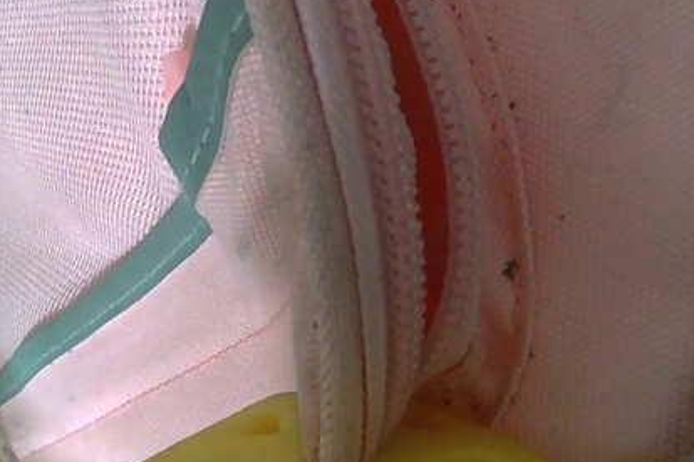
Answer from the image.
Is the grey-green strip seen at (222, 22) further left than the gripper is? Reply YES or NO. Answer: YES
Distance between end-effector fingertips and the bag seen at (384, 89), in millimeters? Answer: I estimate 53 millimeters.
